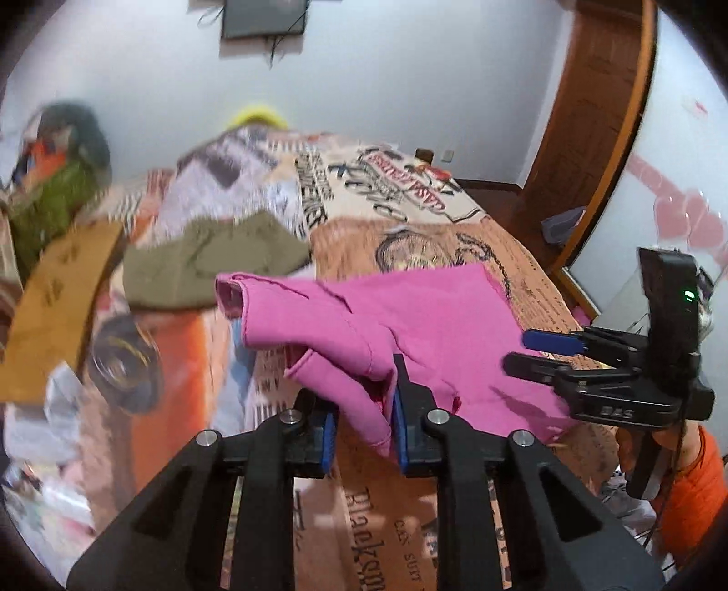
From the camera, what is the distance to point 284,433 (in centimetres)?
7.1

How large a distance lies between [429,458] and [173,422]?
0.280m

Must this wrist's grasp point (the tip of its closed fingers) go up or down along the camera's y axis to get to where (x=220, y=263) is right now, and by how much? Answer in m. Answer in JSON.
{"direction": "up", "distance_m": 0.081}

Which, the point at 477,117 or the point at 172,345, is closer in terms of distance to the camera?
the point at 172,345

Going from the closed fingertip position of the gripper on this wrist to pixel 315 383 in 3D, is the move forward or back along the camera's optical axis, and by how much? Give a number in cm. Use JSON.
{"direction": "back", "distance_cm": 3.7}

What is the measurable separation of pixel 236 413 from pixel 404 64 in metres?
1.732

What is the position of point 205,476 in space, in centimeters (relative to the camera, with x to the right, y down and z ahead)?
(-4.1, 4.6, 5.1)

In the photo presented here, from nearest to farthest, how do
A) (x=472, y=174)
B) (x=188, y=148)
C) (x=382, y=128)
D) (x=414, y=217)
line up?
1. (x=414, y=217)
2. (x=188, y=148)
3. (x=382, y=128)
4. (x=472, y=174)

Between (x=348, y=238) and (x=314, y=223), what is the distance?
0.107 metres

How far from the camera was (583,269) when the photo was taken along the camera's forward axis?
1.156 meters

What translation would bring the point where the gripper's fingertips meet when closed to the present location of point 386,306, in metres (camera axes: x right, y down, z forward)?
(0.021, -0.022, 0.145)

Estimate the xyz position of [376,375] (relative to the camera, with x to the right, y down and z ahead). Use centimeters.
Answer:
(0.4, 3.2, 10.6)

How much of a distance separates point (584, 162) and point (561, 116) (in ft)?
1.412

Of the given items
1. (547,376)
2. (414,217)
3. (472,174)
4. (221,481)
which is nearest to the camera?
(221,481)

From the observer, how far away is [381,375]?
10.7cm

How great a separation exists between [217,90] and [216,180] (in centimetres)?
93.5

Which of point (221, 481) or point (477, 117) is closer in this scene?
point (221, 481)

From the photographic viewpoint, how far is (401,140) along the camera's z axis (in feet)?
5.151

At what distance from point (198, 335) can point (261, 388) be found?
0.164m

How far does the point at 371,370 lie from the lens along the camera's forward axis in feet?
0.344

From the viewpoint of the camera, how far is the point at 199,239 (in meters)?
0.403

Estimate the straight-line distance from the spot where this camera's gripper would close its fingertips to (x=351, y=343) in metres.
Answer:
0.033

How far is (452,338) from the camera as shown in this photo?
0.846ft

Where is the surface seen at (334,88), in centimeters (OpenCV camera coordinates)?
(-16.7, -109.3, 119.5)

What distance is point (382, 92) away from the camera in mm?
1284

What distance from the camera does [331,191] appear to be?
579mm

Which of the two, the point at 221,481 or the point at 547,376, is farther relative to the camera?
the point at 547,376
